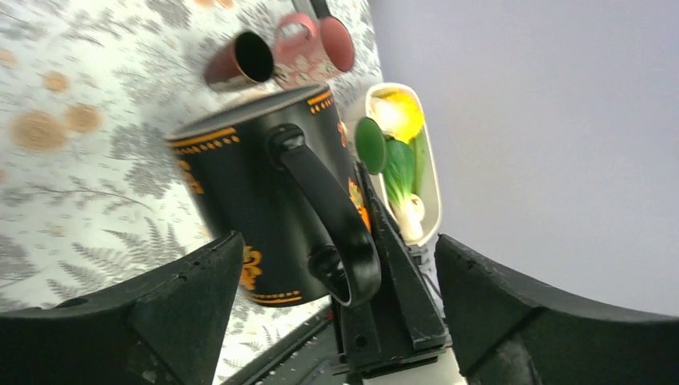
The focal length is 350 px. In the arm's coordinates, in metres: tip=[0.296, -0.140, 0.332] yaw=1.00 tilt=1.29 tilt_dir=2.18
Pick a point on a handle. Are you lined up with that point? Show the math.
Handle: at (332, 216)
Going straight down, the gripper lands at: (336, 239)
Gap right in the picture ≈ -0.005 m
Gap up in the picture ≈ 0.010 m
Picture right, in the arm's axes = (cos(yaw), sin(yaw)) = (cos(1.00), sin(1.00)) = (0.540, 0.841)
Picture up, in the arm's axes = (-sin(yaw), cos(yaw)) = (-0.841, 0.540)
Move = gap right × picture right + gap up × picture up = -0.005 × (0.540, 0.841) + 0.010 × (-0.841, 0.540) = (-0.011, 0.001) m
Goal = tip + move = (0.296, -0.140) + (-0.011, 0.001) = (0.285, -0.139) m
Distance to move = √((-0.011)² + 0.001²) = 0.011 m
Lined up (within 0.02 m)? 0.011 < 0.02, so yes
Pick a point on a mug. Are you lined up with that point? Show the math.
Mug: at (248, 192)
Going straight down, the gripper lands at: (336, 239)
Gap right in the picture ≈ -0.009 m
Gap up in the picture ≈ 0.027 m
Picture right, in the arm's axes = (cos(yaw), sin(yaw)) = (cos(1.00), sin(1.00)) = (0.540, 0.841)
Picture up, in the arm's axes = (-sin(yaw), cos(yaw)) = (-0.841, 0.540)
Move = gap right × picture right + gap up × picture up = -0.009 × (0.540, 0.841) + 0.027 × (-0.841, 0.540) = (-0.028, 0.007) m
Goal = tip + move = (0.296, -0.140) + (-0.028, 0.007) = (0.268, -0.133) m
Distance to move = √((-0.028)² + 0.007²) = 0.029 m
Lined up (within 0.02 m)? 0.029 ≥ 0.02, so no
